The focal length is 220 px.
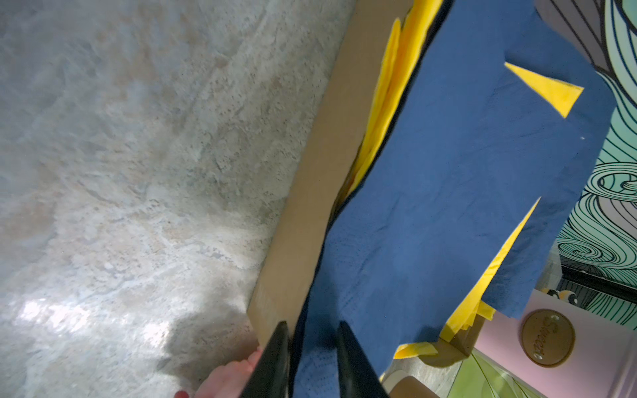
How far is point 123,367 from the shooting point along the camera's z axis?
0.111 metres

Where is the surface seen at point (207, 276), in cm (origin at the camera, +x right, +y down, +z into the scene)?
(-5.9, 3.7, 12.3)

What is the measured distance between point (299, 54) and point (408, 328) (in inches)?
7.37

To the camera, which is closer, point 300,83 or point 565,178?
point 300,83

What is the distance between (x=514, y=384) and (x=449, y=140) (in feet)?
1.310

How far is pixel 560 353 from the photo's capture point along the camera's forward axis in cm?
23.1

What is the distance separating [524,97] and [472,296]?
147 mm

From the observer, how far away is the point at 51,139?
8.3cm

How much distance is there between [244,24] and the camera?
0.107 metres

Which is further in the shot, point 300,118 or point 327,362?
point 300,118

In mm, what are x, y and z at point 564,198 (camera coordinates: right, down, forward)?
(205, -5, 182)

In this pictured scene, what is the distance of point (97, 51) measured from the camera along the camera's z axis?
3.32 inches

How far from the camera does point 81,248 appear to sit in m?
0.094

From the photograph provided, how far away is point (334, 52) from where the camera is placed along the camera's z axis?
135 millimetres

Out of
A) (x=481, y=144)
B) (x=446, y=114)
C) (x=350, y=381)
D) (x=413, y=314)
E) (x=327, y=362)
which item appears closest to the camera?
(x=350, y=381)

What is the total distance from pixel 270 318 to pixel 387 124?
95mm

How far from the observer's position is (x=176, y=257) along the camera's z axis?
0.113 m

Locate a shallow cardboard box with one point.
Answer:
[310,206]
